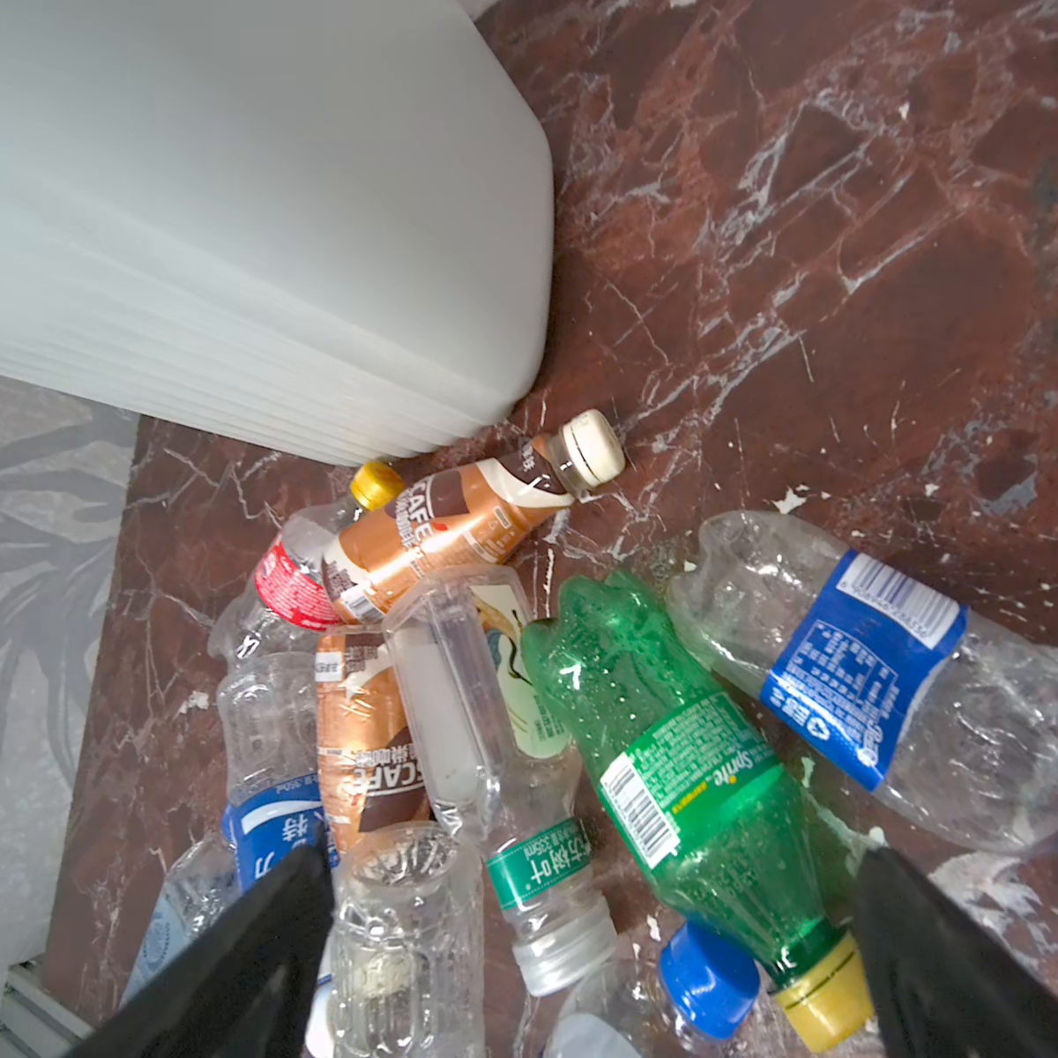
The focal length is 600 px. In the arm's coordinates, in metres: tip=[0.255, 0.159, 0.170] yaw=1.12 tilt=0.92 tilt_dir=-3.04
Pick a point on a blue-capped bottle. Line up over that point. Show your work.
Blue-capped bottle: at (933, 703)
Spot straight below the gripper: (807, 785)
Error right in the image ≈ 0.041 m
Error up in the image ≈ 0.025 m
Image right, in the arm's axes = (cos(yaw), sin(yaw)) = (cos(1.12), sin(1.12)) = (0.436, 0.900)
Image up, in the arm's axes = (-sin(yaw), cos(yaw)) = (-0.900, 0.436)
Move = error right × image right + error up × image up = 0.041 × (0.436, 0.900) + 0.025 × (-0.900, 0.436) = (-0.005, 0.048) m
New position = tip + move = (0.255, 0.159) + (-0.005, 0.048) = (0.250, 0.207) m
Distance to move = √((-0.005)² + 0.048²) = 0.048 m
Lined up to begin with (within 0.02 m)? 0.048 ≥ 0.02, so no
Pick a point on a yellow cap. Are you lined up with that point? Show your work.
Yellow cap: at (827, 1001)
Spot straight below the gripper: (807, 785)
Error right in the image ≈ 0.005 m
Error up in the image ≈ -0.053 m
Image right, in the arm's axes = (cos(yaw), sin(yaw)) = (cos(1.12), sin(1.12)) = (0.436, 0.900)
Image up, in the arm's axes = (-sin(yaw), cos(yaw)) = (-0.900, 0.436)
Move = error right × image right + error up × image up = 0.005 × (0.436, 0.900) + (-0.053) × (-0.900, 0.436) = (0.050, -0.019) m
New position = tip + move = (0.255, 0.159) + (0.050, -0.019) = (0.305, 0.140) m
Distance to move = √(0.050² + (-0.019)²) = 0.053 m
Lined up (within 0.02 m)? 0.053 ≥ 0.02, so no
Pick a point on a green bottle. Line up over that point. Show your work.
Green bottle: at (697, 791)
Spot straight below the gripper: (807, 785)
Error right in the image ≈ -0.025 m
Error up in the image ≈ 0.000 m
Image right, in the arm's axes = (cos(yaw), sin(yaw)) = (cos(1.12), sin(1.12)) = (0.436, 0.900)
Image up, in the arm's axes = (-sin(yaw), cos(yaw)) = (-0.900, 0.436)
Move = error right × image right + error up × image up = -0.025 × (0.436, 0.900) + 0.000 × (-0.900, 0.436) = (-0.011, -0.023) m
New position = tip + move = (0.255, 0.159) + (-0.011, -0.023) = (0.244, 0.136) m
Distance to move = √((-0.011)² + (-0.023)²) = 0.025 m
Lined up to begin with (within 0.02 m)? 0.025 ≥ 0.02, so no
